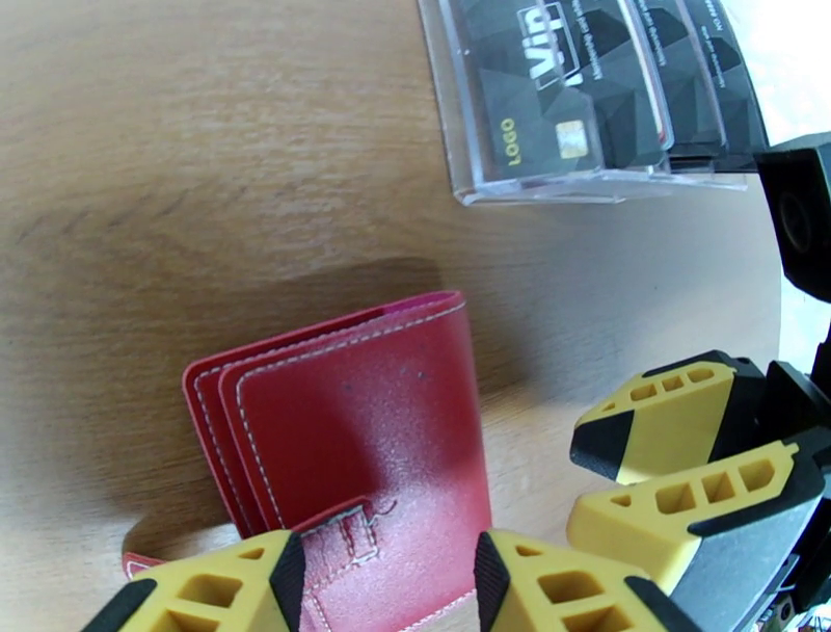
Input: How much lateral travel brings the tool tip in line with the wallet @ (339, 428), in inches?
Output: 0.6 inches to the left
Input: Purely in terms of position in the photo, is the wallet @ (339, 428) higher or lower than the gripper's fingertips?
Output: higher
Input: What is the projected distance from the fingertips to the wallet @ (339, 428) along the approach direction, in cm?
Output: 2.0 centimetres
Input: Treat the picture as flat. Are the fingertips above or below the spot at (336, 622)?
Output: above
